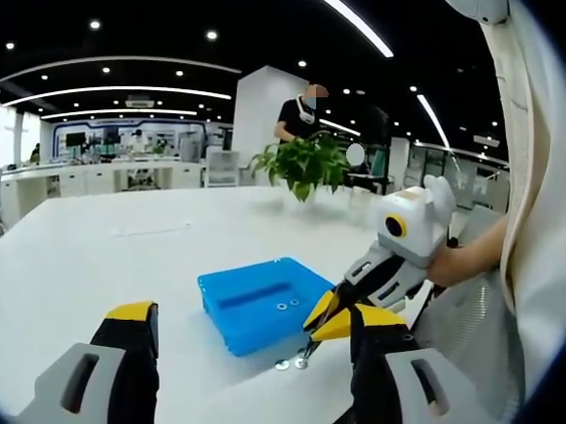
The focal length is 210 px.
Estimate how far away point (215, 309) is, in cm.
22.2
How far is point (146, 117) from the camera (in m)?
4.555
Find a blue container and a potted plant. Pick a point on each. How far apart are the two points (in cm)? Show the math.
Blue container: at (259, 304), depth ~ 30.2 cm
Potted plant: at (312, 162), depth ~ 73.1 cm
Offset across the image ~ 36.2 cm
Depth offset = 73.1 - 30.2 = 42.9 cm
Distance = sqrt(offset across the image**2 + depth offset**2) = sqrt(36.2**2 + 42.9**2) = 56.1 cm
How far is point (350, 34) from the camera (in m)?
1.819
